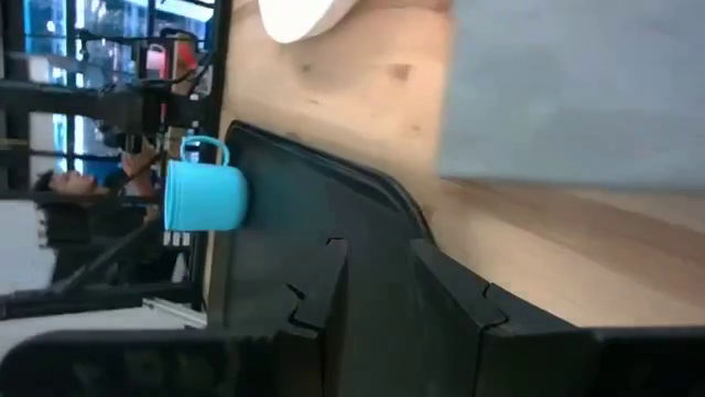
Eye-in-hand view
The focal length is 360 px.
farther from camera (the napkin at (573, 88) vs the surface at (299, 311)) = The napkin at (573, 88)
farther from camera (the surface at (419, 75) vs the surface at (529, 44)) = The surface at (419, 75)
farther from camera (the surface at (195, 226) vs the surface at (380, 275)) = The surface at (195, 226)
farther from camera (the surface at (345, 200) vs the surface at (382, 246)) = The surface at (345, 200)
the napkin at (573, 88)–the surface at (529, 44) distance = 1.0 inches
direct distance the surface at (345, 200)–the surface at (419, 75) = 3.8 inches
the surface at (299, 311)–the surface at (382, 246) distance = 6.0 inches
